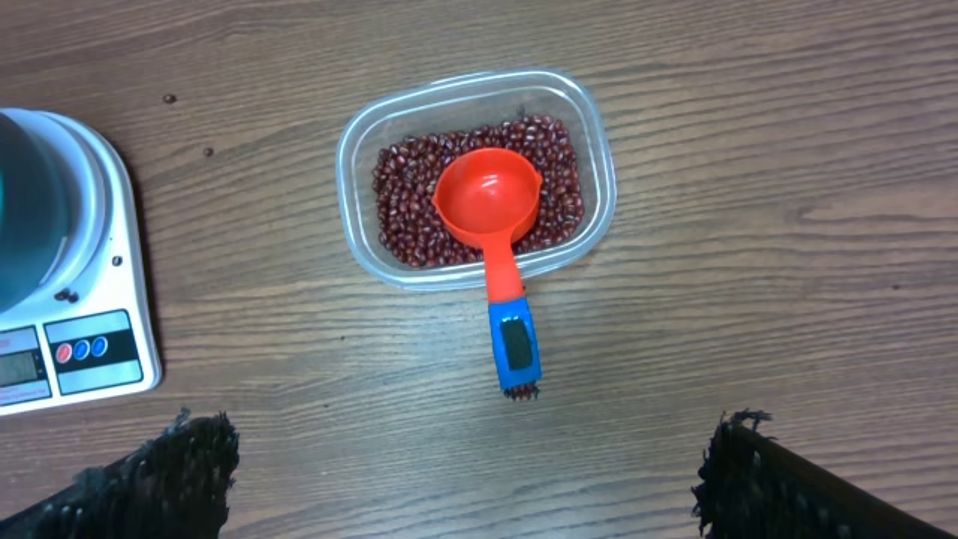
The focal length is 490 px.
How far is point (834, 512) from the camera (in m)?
0.065
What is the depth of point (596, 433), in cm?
33.6
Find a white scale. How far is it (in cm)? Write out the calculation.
Location: (78, 345)
Edge pixels: (80, 125), (80, 402)
Apparent span = 402 - 125 = 277 px
Physical span: about 20.6 cm
Distance = focal length * physical span / apparent span = 490 * 20.6 / 277 = 36.4 cm
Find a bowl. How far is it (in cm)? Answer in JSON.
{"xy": [457, 104], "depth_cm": 29.3}
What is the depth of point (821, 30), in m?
0.336
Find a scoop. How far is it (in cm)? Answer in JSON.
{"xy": [490, 181], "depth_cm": 32.0}
